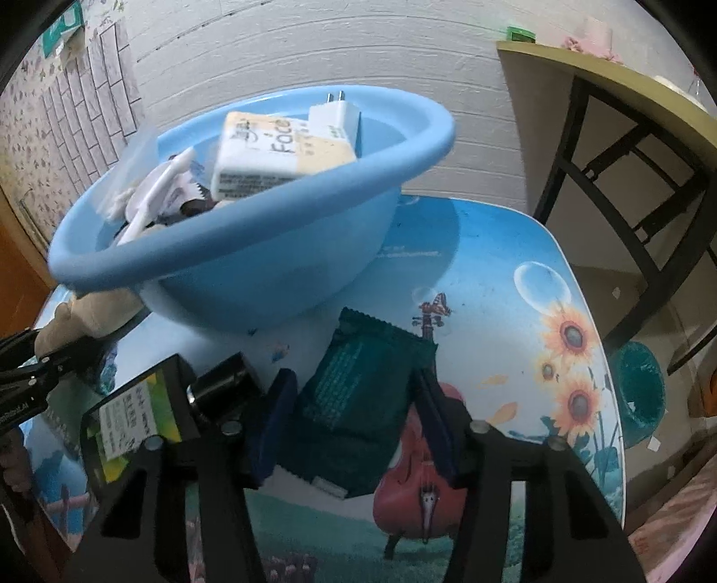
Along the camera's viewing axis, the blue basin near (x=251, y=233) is 58 millimeters out.
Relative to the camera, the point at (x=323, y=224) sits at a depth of 93 millimeters.
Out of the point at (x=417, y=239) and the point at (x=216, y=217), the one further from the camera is the point at (x=417, y=239).
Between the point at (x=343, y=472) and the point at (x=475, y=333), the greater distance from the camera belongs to the point at (x=475, y=333).
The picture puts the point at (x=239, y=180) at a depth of 88 millimeters.
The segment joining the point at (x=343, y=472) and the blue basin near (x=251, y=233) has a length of 100 millimeters.
